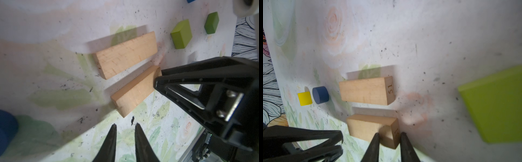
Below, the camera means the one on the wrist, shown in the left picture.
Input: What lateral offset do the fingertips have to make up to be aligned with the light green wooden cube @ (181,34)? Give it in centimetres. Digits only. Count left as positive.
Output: -8.6
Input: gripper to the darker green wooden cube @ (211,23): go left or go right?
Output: right
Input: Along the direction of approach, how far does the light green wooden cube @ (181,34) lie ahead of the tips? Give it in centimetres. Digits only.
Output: 8.8
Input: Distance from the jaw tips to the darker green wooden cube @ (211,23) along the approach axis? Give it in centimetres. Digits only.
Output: 16.1
